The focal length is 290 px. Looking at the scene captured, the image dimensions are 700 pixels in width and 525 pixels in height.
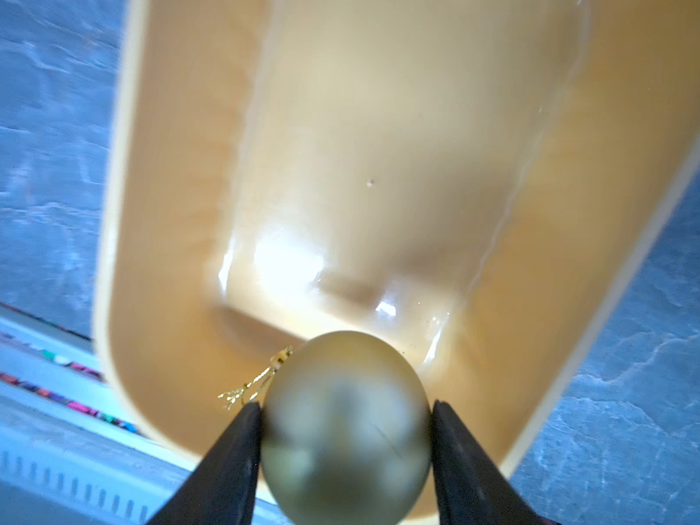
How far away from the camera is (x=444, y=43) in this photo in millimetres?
134

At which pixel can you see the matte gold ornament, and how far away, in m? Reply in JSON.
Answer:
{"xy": [345, 428], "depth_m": 0.082}

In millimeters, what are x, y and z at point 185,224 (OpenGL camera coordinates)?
(-75, 16, -131)

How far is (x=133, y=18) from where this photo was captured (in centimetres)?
8.0

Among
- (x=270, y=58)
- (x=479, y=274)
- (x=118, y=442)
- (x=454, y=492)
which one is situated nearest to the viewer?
(x=454, y=492)

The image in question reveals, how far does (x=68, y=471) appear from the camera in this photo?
0.216 m

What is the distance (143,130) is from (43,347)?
193mm

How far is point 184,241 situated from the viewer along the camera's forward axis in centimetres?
13.5

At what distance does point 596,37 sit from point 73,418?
1.214 ft

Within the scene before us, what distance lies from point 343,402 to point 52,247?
20.2cm

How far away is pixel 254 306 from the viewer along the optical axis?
17.1cm

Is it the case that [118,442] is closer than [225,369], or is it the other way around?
[225,369]

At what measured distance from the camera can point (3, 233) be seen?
0.559 ft

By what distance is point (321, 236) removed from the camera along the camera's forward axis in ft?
0.521

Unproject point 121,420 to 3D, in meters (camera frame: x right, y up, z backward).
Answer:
(-0.162, -0.104, -0.206)

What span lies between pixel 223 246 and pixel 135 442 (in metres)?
0.161

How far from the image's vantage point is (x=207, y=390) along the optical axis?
0.462 ft

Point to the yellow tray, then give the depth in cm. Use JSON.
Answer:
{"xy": [175, 227], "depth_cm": 12.5}

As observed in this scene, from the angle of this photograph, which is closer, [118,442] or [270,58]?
[270,58]
